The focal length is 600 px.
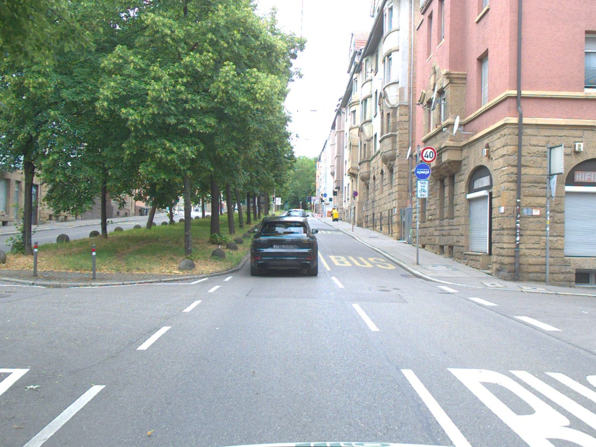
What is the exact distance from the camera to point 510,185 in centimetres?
1829

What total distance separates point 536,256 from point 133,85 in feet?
41.8

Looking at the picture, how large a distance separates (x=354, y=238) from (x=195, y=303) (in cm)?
2755

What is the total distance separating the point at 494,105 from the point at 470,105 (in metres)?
2.82

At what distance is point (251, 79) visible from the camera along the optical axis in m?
17.4

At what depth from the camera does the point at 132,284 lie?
15.6 m

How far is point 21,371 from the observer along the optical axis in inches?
239

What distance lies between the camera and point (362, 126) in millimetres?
51557

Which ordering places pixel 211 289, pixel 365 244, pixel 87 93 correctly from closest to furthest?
1. pixel 211 289
2. pixel 87 93
3. pixel 365 244

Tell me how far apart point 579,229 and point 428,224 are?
10338 mm

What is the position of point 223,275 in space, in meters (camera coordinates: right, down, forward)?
(-2.20, 1.46, 17.75)

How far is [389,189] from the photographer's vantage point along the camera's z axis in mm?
40806

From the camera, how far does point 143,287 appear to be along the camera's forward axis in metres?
14.0

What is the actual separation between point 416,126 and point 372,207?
55.7 feet

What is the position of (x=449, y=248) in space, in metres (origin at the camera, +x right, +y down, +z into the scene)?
(6.30, 1.00, 24.98)

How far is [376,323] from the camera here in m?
9.40

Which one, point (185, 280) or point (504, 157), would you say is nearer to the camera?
point (185, 280)

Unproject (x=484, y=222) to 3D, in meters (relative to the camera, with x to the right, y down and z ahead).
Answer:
(6.61, -0.02, 21.19)

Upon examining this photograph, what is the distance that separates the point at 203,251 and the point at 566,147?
1275cm

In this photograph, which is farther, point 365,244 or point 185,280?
point 365,244

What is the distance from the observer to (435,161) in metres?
25.2

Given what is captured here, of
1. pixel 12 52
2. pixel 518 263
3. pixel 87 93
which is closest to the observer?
pixel 12 52

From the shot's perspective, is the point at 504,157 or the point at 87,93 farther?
the point at 87,93
